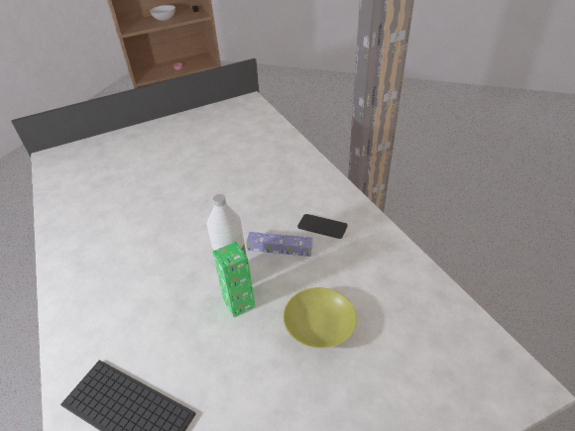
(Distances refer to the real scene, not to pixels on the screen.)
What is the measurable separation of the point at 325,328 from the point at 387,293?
20.8cm

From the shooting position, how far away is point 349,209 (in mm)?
1464

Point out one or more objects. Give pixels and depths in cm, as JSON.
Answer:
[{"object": "box", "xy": [280, 244], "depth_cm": 129.7}, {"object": "phone", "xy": [322, 226], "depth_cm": 139.5}, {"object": "keyboard", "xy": [130, 412], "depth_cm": 94.2}, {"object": "bowl", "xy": [319, 317], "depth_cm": 113.6}]

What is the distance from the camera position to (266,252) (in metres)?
1.328

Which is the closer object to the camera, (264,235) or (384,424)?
(384,424)

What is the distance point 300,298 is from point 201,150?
0.901 metres

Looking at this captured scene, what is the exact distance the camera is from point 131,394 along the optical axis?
0.977m

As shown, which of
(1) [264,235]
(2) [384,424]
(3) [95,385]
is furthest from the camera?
(1) [264,235]

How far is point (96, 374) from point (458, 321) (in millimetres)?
919

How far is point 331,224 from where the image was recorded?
55.12 inches

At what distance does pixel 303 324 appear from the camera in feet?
3.678

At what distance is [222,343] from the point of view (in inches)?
42.92

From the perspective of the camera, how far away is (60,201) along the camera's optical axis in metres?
1.571

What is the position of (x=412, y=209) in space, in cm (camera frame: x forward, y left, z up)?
(277.1, -78.8, 3.4)

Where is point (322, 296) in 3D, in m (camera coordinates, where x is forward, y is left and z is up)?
(1.166, -0.094, -0.222)

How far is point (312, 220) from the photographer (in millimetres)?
1418

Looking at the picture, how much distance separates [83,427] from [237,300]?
0.457 meters
